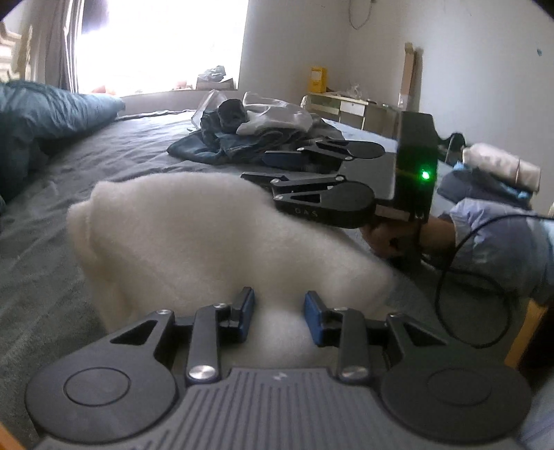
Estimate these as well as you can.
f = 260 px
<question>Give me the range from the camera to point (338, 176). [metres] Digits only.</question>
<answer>0.241</answer>
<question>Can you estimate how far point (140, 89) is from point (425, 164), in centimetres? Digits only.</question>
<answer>273.3</answer>
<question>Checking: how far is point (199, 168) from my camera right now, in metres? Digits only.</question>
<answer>0.494</answer>
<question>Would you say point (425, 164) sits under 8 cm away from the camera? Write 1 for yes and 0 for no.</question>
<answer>0</answer>
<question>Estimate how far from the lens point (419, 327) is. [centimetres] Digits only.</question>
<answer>7.8</answer>
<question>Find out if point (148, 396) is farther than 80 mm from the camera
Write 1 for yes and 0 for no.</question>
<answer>0</answer>
